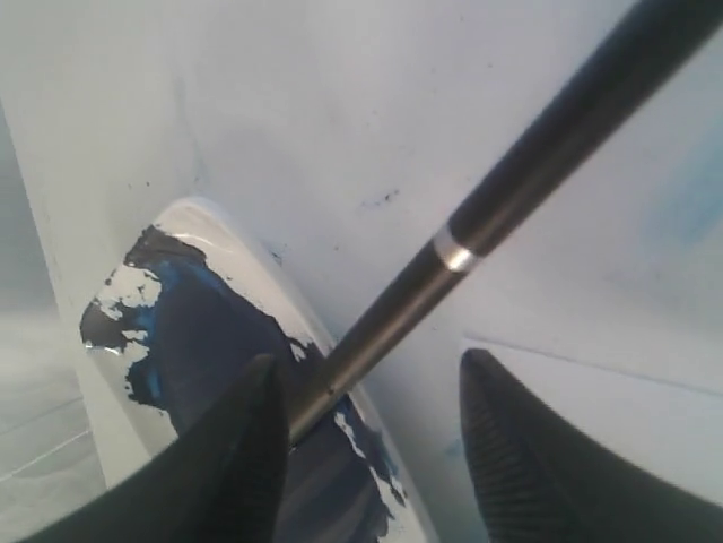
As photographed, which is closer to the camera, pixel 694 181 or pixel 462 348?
pixel 694 181

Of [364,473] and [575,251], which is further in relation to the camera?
[364,473]

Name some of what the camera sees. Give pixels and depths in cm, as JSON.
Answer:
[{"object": "handle", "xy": [508, 205], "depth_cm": 9.4}]

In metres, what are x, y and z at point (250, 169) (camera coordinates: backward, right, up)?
(-0.208, -0.041, 0.029)

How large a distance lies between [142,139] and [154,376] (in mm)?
147

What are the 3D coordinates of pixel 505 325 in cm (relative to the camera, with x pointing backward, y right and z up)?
(-14.8, 3.8, -2.1)

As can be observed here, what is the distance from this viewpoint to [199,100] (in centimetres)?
21.7

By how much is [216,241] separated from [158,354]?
141 mm

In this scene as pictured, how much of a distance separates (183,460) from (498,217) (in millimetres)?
62

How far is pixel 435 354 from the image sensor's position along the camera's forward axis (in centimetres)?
17.0

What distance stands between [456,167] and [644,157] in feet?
0.147

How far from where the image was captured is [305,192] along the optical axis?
0.190m

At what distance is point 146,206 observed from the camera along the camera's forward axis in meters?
0.284

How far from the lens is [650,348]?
0.402 ft

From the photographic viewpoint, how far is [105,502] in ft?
0.232

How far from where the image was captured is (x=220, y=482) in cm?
7.4

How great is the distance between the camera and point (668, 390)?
0.123m

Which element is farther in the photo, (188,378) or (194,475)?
(188,378)
